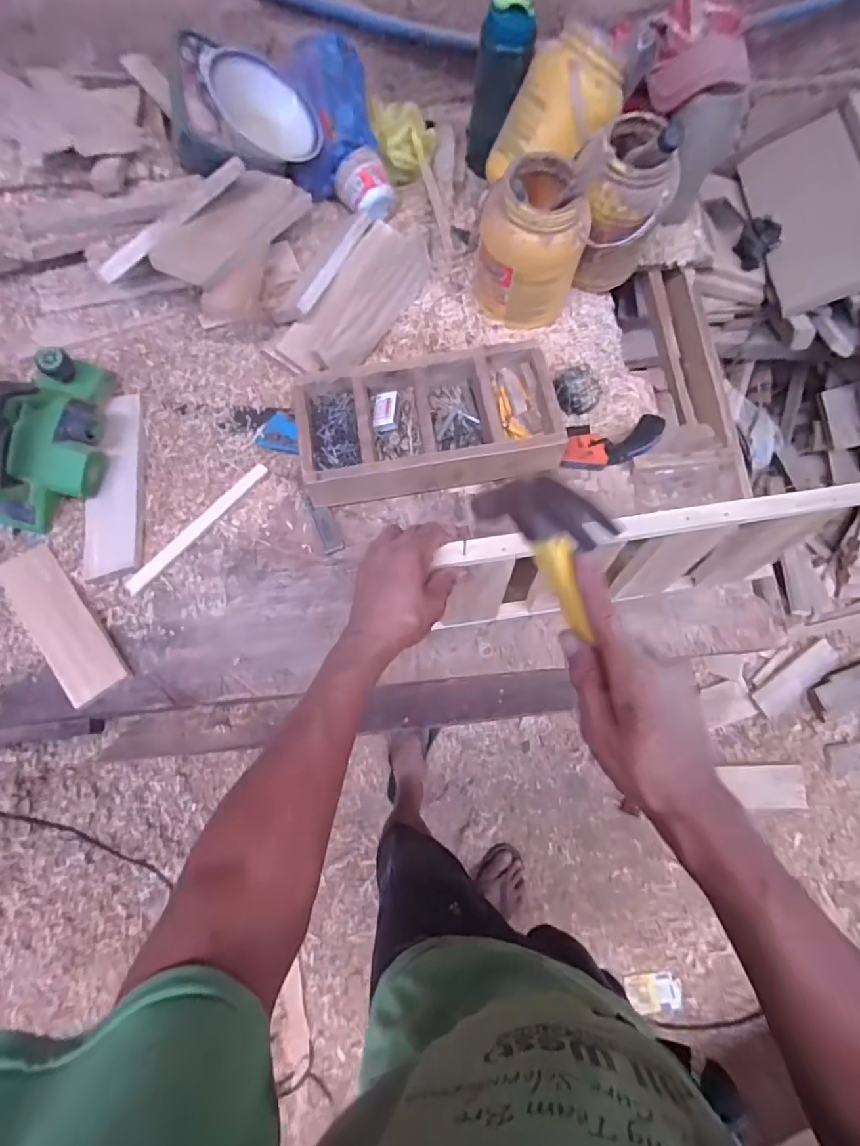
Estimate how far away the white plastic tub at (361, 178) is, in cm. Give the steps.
Opposite edges: (368, 147), (368, 216)
Physical size ≈ 11.9 cm
Size in the image = 216 − 147 = 69 px
Focal length ≈ 520 px
Distance from the camera = focal length × physical size / size in the image = 520 × 11.9 / 69 = 89.7 cm
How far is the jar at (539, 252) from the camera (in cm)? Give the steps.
Opposite edges: (558, 157), (499, 323)
Physical size ≈ 27.9 cm
Size in the image = √((558 − 499)² + (323 − 157)²) = 176 px
Distance from the camera = focal length × physical size / size in the image = 520 × 27.9 / 176 = 82.4 cm
